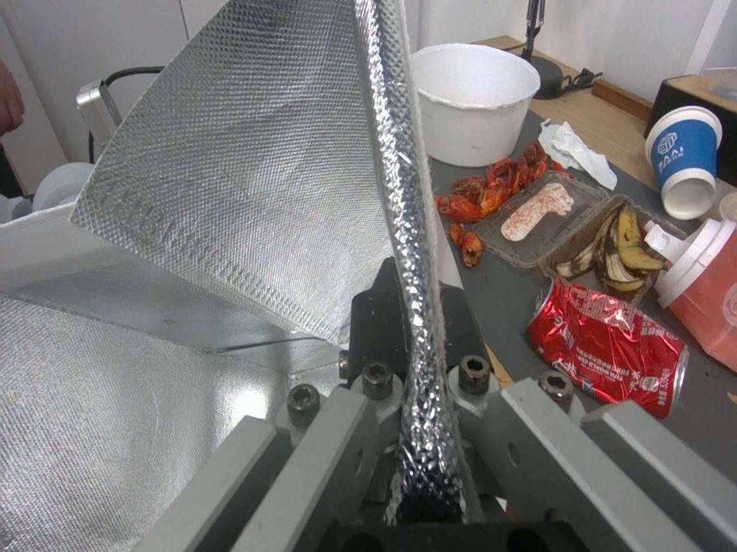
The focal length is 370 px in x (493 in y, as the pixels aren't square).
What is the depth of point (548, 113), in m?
0.724
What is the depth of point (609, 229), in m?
0.485
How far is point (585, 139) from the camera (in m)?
0.674
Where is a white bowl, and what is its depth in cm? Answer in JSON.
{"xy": [477, 90], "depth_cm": 69.1}
